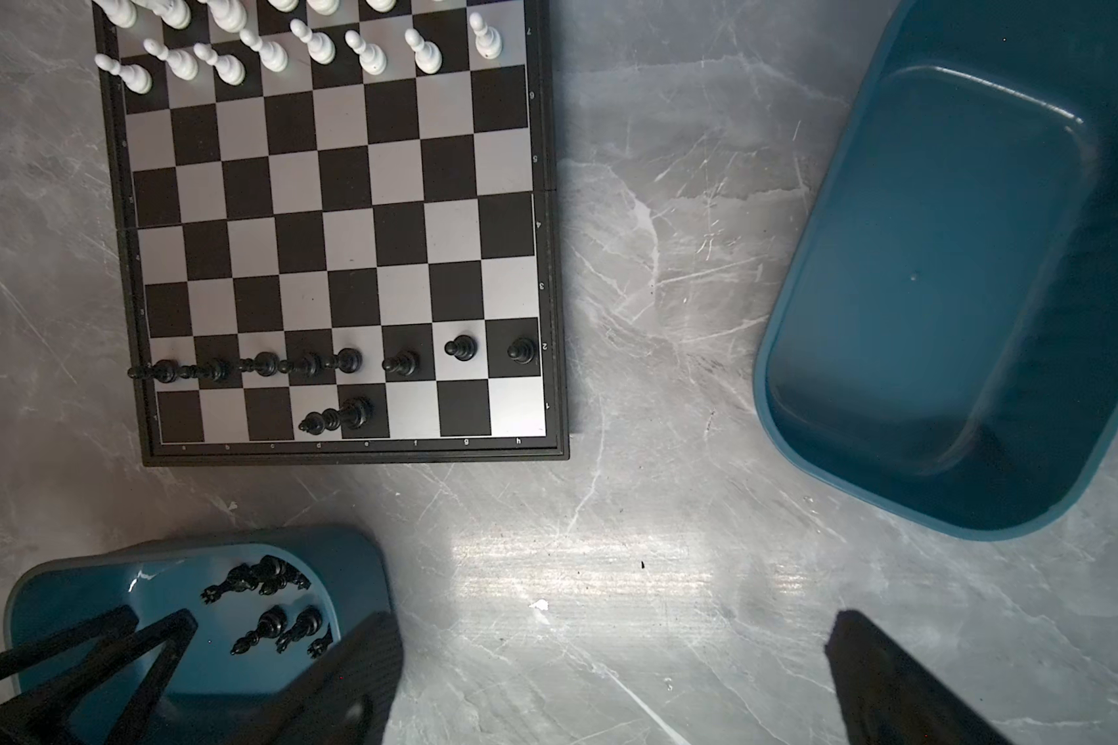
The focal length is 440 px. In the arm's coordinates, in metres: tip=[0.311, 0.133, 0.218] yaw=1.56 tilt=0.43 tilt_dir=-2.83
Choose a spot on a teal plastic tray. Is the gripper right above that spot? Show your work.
Teal plastic tray: at (1046, 149)
Going straight down, the gripper lands at: (652, 440)
Error right in the picture: about 0.228 m
Error up in the picture: about 0.164 m
Picture right, in the arm's axes = (cos(yaw), sin(yaw)) = (cos(1.56), sin(1.56)) = (0.011, 1.000)
Picture up, in the arm's axes = (-sin(yaw), cos(yaw)) = (-1.000, 0.011)
Move = error right * picture right + error up * picture up = 0.228 * (0.011, 1.000) + 0.164 * (-1.000, 0.011) = (-0.161, 0.230) m
New position = tip + move = (0.311, 0.133) + (-0.161, 0.230) = (0.150, 0.363) m
Length of the move = sqrt((-0.161)^2 + 0.230^2) = 0.281 m
Lined up (within 0.02 m)? 0.281 >= 0.02, so no
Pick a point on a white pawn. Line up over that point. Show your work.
White pawn: at (135, 75)
Going straight down, the gripper lands at: (652, 440)
Error right in the picture: about -0.339 m
Error up in the picture: about 0.229 m
Picture right, in the arm's axes = (cos(yaw), sin(yaw)) = (cos(1.56), sin(1.56)) = (0.011, 1.000)
Picture up, in the arm's axes = (-sin(yaw), cos(yaw)) = (-1.000, 0.011)
Move = error right * picture right + error up * picture up = -0.339 * (0.011, 1.000) + 0.229 * (-1.000, 0.011) = (-0.233, -0.336) m
New position = tip + move = (0.311, 0.133) + (-0.233, -0.336) = (0.078, -0.203) m
Length of the move = sqrt((-0.233)^2 + (-0.336)^2) = 0.409 m
Lined up to begin with (within 0.02 m)? 0.409 >= 0.02, so no
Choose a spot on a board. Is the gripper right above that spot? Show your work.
Board: at (336, 203)
Going straight down, the gripper lands at: (652, 440)
Error right in the picture: about -0.205 m
Error up in the picture: about 0.148 m
Picture right, in the arm's axes = (cos(yaw), sin(yaw)) = (cos(1.56), sin(1.56)) = (0.011, 1.000)
Picture up, in the arm's axes = (-sin(yaw), cos(yaw)) = (-1.000, 0.011)
Move = error right * picture right + error up * picture up = -0.205 * (0.011, 1.000) + 0.148 * (-1.000, 0.011) = (-0.150, -0.203) m
New position = tip + move = (0.311, 0.133) + (-0.150, -0.203) = (0.161, -0.070) m
Length of the move = sqrt((-0.150)^2 + (-0.203)^2) = 0.252 m
Lined up (within 0.02 m)? 0.252 >= 0.02, so no
